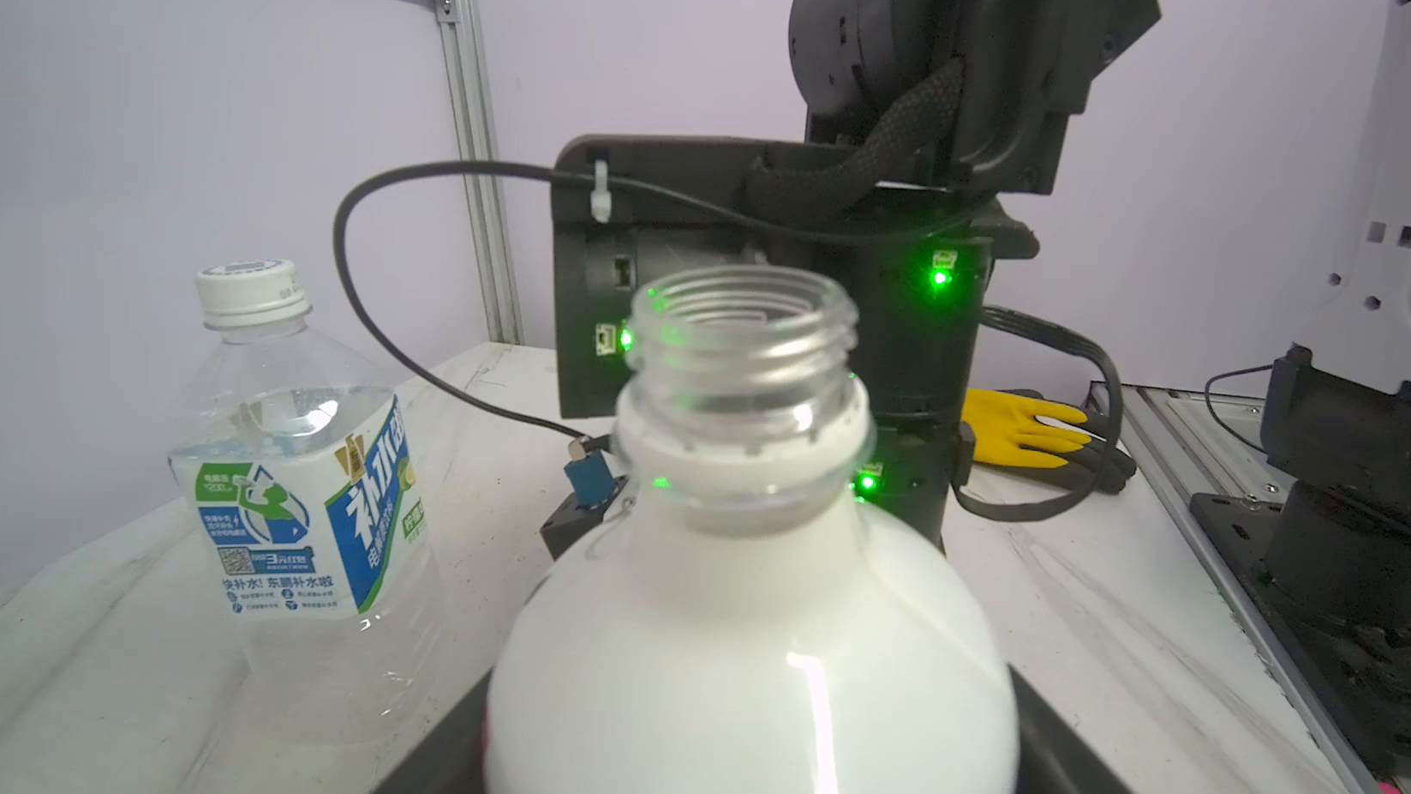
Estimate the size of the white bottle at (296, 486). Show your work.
True span ≈ 20.6 cm
Edges: (241, 262), (360, 740)
Span in pixels = √((360 − 241)² + (740 − 262)²) = 493 px
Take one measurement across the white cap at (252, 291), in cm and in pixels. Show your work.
True span ≈ 2.2 cm
Edges: (247, 262), (258, 324)
Span in pixels = √((258 − 247)² + (324 − 262)²) = 63 px
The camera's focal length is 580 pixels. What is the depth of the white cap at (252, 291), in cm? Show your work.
Depth = focal length × true span ÷ span in pixels = 580 × 2.2 ÷ 63 = 20.3 cm
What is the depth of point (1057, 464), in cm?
45.2
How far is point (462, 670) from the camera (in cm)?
29.9
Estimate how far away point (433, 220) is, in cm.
66.7
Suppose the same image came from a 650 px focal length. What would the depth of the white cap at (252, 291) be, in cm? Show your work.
Depth = focal length × true span ÷ span in pixels = 650 × 2.2 ÷ 63 = 22.7 cm
